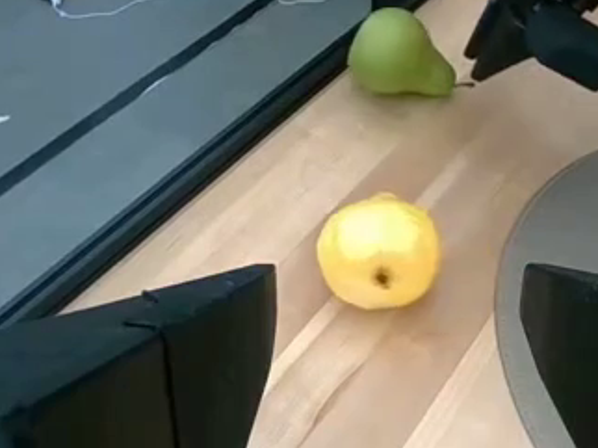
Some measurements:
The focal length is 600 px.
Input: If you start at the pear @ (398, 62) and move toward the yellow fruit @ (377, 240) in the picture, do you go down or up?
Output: down
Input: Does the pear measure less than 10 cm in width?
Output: yes
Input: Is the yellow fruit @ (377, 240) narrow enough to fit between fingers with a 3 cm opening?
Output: no
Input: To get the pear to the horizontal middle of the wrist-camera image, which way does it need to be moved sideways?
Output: left
